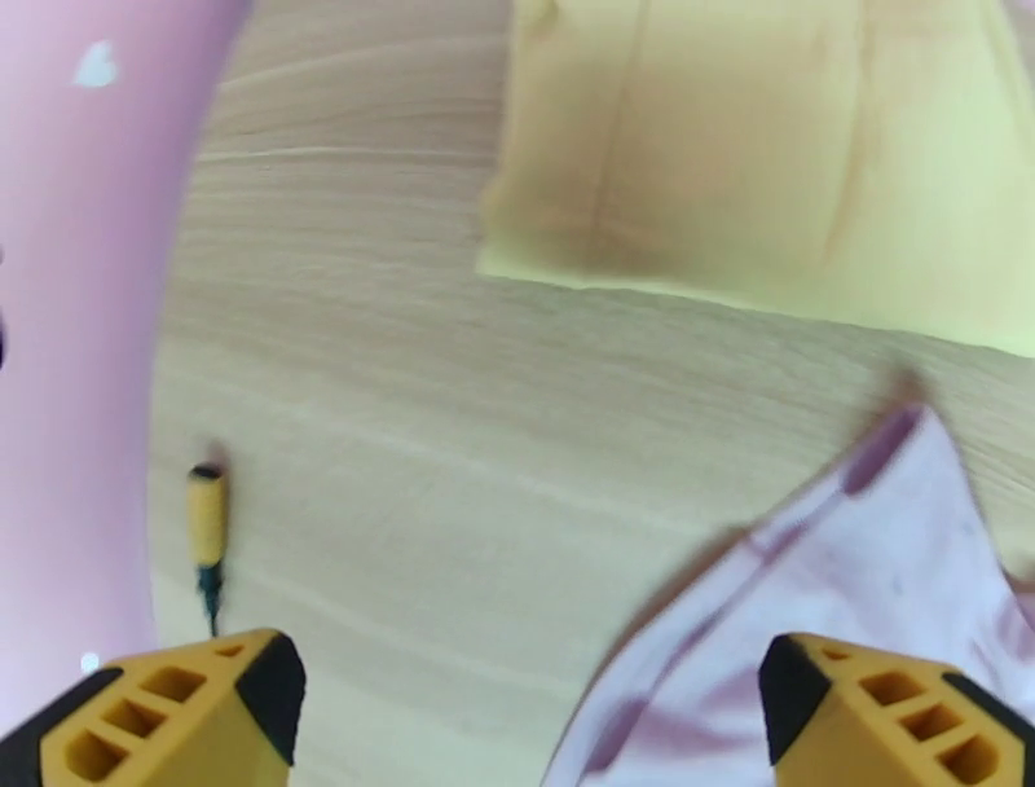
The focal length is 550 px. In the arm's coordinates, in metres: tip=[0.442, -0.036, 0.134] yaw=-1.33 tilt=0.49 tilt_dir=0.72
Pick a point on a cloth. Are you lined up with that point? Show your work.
Cloth: at (879, 558)
Spot straight below the gripper: (605, 514)
Gap right in the image: about 0.118 m
Gap up in the image: about -0.018 m
Image right, in the arm's axes = (cos(yaw), sin(yaw)) = (cos(-1.33), sin(-1.33)) = (0.238, -0.971)
Image up, in the arm's axes = (-sin(yaw), cos(yaw)) = (0.971, 0.238)
Move = gap right * image right + gap up * image up = 0.118 * (0.238, -0.971) + (-0.018) * (0.971, 0.238) = (0.011, -0.119) m
New position = tip + move = (0.442, -0.036) + (0.011, -0.119) = (0.453, -0.155) m
Distance to move = sqrt(0.011^2 + (-0.119)^2) = 0.120 m
Lined up (within 0.02 m)? 0.120 >= 0.02, so no
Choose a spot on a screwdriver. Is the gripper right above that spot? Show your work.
Screwdriver: at (206, 479)
Spot straight below the gripper: (605, 514)
Gap right in the image: about -0.200 m
Gap up in the image: about 0.002 m
Image right, in the arm's axes = (cos(yaw), sin(yaw)) = (cos(-1.33), sin(-1.33)) = (0.238, -0.971)
Image up, in the arm's axes = (-sin(yaw), cos(yaw)) = (0.971, 0.238)
Move = gap right * image right + gap up * image up = -0.200 * (0.238, -0.971) + 0.002 * (0.971, 0.238) = (-0.046, 0.195) m
New position = tip + move = (0.442, -0.036) + (-0.046, 0.195) = (0.396, 0.159) m
Distance to move = sqrt((-0.046)^2 + 0.195^2) = 0.200 m
Lined up (within 0.02 m)? 0.200 >= 0.02, so no
